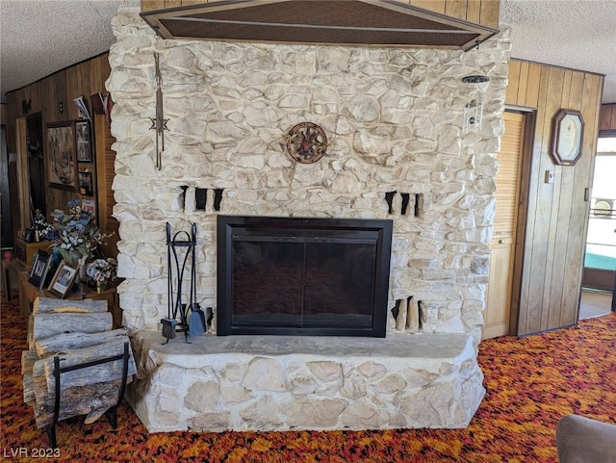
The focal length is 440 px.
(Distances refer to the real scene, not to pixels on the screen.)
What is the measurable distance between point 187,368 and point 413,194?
1678 mm

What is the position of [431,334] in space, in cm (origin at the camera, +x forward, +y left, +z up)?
(285, -80, -67)

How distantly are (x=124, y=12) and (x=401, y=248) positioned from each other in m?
2.14

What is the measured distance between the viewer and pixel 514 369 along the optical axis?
3328 mm

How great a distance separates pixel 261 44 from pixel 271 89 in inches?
10.1

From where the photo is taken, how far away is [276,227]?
2.66 metres

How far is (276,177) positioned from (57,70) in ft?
9.08

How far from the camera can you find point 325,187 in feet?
8.83

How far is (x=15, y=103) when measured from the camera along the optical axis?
205 inches

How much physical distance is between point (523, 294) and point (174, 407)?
3049 mm

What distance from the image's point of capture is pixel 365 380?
2.53 m

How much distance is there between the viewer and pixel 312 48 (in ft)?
8.50

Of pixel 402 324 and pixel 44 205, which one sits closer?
pixel 402 324

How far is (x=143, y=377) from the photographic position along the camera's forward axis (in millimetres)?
2539

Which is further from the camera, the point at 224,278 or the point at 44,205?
the point at 44,205

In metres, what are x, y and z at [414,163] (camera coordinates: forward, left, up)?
(2.72, -0.66, 0.42)

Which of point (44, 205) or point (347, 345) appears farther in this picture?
point (44, 205)

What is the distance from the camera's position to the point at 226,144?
2631mm

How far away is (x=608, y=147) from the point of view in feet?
18.1

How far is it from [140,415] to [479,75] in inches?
110

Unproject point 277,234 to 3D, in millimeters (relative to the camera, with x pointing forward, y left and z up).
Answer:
(2670, 184, -17)
